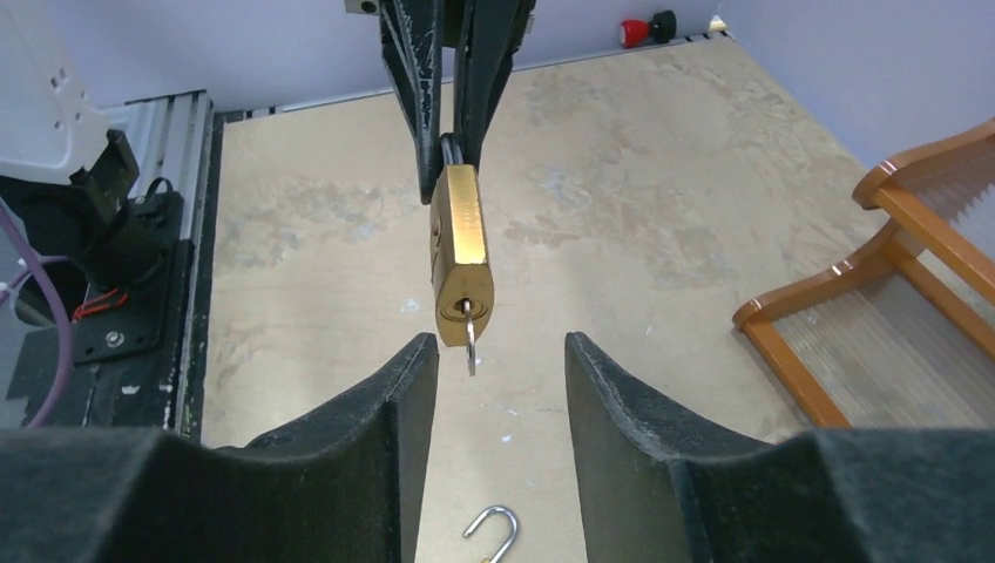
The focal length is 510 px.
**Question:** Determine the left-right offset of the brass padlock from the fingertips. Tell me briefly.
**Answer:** Probably 0.4in left.

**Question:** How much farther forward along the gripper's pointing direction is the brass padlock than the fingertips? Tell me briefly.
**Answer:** About 0.4in, forward only.

